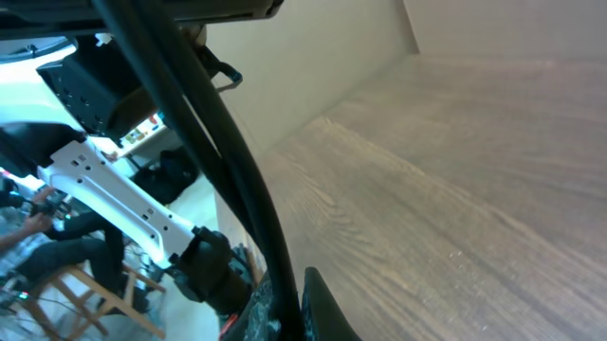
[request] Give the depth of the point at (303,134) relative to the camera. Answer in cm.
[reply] Somewhere near 95.6 cm.
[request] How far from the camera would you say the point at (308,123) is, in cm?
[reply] Looks like 100.8 cm.
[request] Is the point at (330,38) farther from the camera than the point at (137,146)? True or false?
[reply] false
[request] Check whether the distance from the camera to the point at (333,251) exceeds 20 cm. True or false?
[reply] true
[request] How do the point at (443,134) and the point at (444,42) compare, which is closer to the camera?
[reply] Looks like the point at (443,134).
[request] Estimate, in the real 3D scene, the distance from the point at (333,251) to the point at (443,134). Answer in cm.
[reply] Approximately 32.5 cm.
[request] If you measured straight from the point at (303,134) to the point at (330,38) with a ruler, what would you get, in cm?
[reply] Around 31.7 cm.
